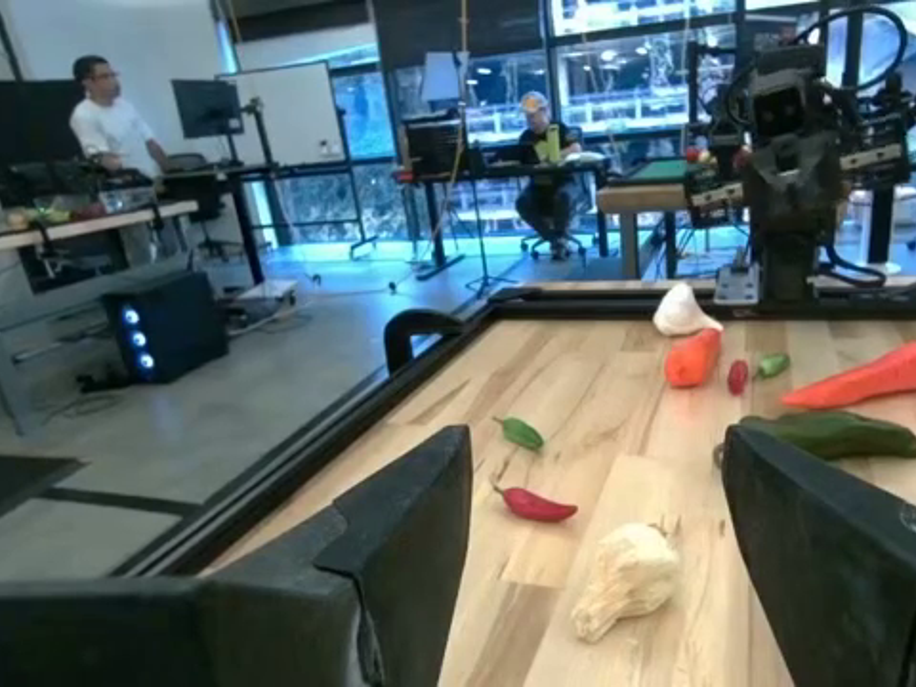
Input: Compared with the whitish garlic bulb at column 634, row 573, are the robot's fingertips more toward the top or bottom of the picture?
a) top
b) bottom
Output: a) top
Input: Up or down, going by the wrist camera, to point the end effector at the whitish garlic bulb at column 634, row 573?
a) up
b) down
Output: b) down
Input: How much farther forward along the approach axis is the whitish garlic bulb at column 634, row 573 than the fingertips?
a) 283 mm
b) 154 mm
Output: b) 154 mm
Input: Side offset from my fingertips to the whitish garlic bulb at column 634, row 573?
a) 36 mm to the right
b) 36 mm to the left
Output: a) 36 mm to the right
